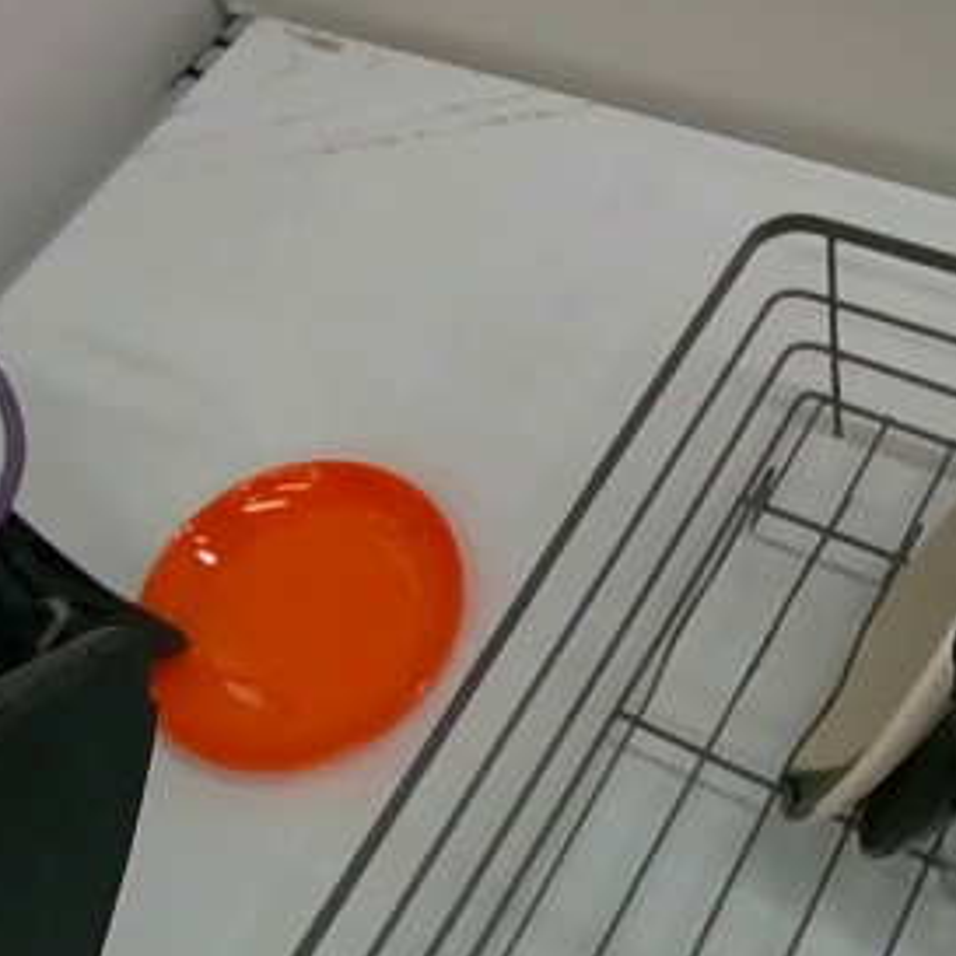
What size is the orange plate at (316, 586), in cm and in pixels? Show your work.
Actual size ≈ 12.6 cm
Opposite edges: (189, 632), (462, 591)
Size in the image = √((462 − 189)² + (632 − 591)²) = 276 px
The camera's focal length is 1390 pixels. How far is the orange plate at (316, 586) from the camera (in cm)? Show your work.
Distance from the camera = focal length × actual size / size in the image = 1390 × 12.6 / 276 = 63.5 cm
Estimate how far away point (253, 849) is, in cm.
56.4
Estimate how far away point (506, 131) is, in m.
0.770
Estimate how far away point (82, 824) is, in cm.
12.8
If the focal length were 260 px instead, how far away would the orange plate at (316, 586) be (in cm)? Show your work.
Distance from the camera = focal length × actual size / size in the image = 260 × 12.6 / 276 = 11.9 cm
